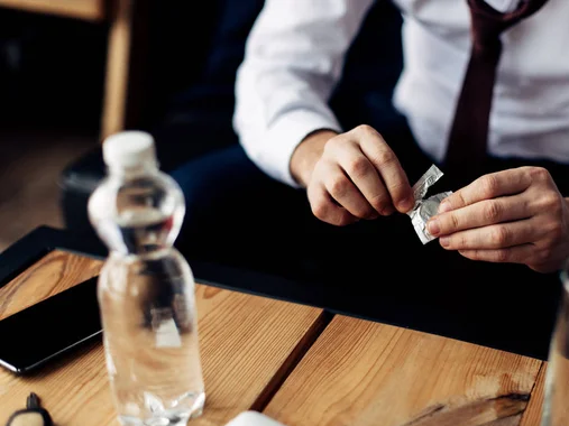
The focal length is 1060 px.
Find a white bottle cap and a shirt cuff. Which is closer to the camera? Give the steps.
White bottle cap: pixel (129, 149), depth: about 64.8 cm
Shirt cuff: pixel (291, 140), depth: about 108.7 cm
Compare the depths: 64.8 < 108.7
Closer: white bottle cap
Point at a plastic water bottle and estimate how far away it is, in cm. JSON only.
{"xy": [145, 290], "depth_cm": 70.3}
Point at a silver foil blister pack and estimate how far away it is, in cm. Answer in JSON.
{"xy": [425, 203], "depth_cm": 85.2}
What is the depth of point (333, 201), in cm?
92.2
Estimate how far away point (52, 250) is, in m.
0.925
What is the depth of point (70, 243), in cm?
94.0
